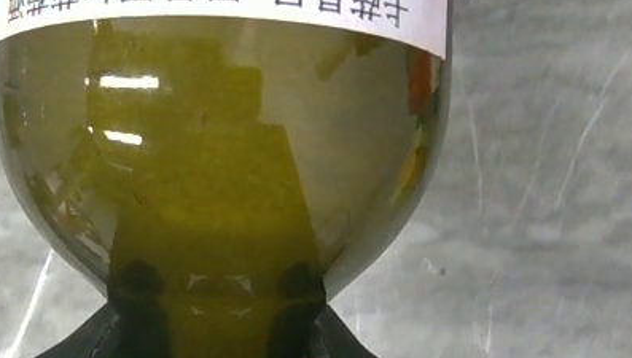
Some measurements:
**Question:** Find the real distance, not the image one, between point 290,118 and point 459,115.
**Answer:** Around 146 mm, point to point.

**Question:** What depth would a depth sensor at the camera report for point 620,107?
**Answer:** I'd say 217 mm.

**Question:** Measure point 581,77 to point 535,314, straight line.
**Answer:** Straight line: 76 mm.

**Question:** depth from camera for point 535,314
**Answer:** It's roughly 229 mm from the lens.

**Question:** Work out how far point 443,317 is from point 557,261.
**Answer:** Looks like 40 mm.

